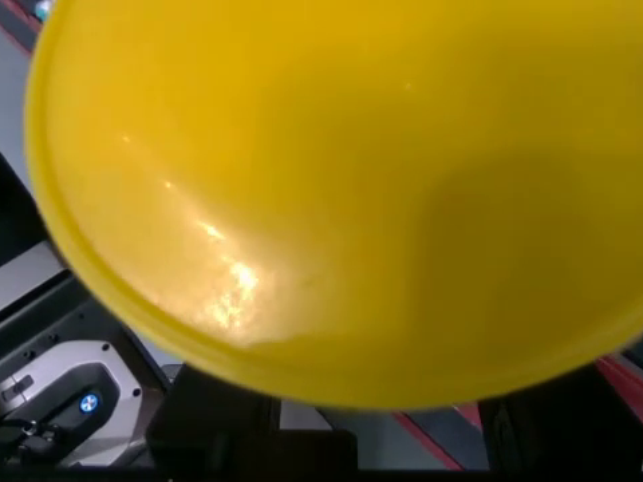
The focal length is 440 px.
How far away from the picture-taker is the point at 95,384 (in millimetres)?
417

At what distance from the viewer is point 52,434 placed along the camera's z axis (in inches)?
15.36

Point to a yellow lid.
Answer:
(391, 188)

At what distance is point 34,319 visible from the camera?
45.9 centimetres

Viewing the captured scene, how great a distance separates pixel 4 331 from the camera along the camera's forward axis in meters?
0.45

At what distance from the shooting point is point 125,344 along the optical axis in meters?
0.44

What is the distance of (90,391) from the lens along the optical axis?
41.5 cm

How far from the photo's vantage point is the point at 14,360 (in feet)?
1.45
